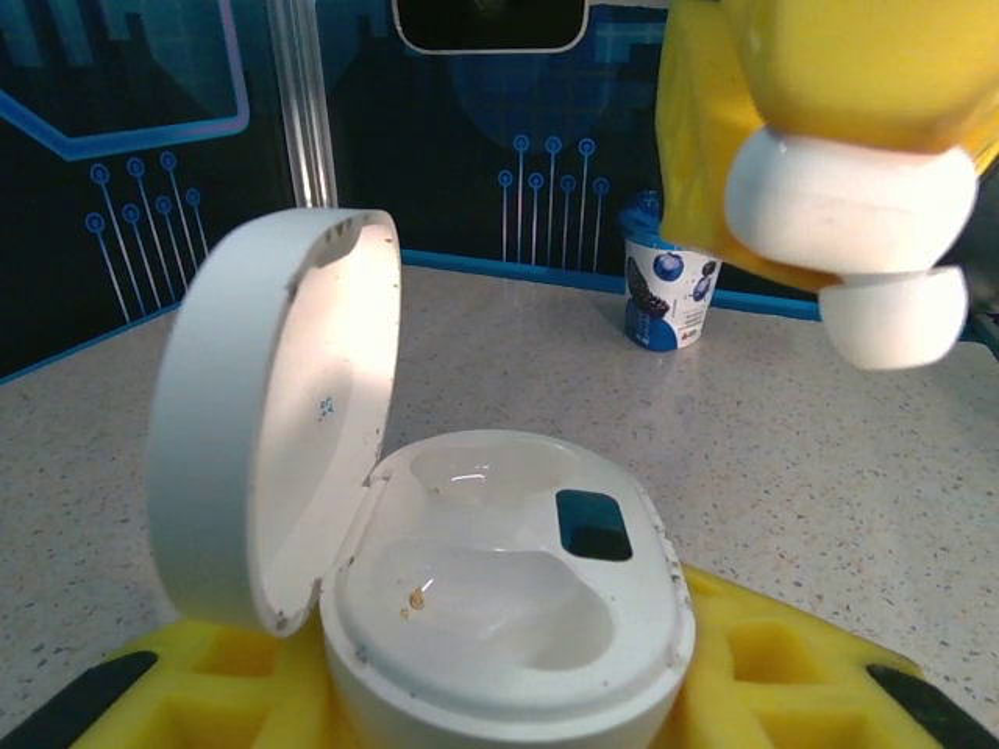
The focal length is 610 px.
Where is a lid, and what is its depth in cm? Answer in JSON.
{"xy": [255, 479], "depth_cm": 4.7}
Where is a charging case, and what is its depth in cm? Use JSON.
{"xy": [490, 576], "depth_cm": 6.1}
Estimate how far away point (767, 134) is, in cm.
5.6
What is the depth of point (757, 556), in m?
0.296
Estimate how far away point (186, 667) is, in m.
0.060
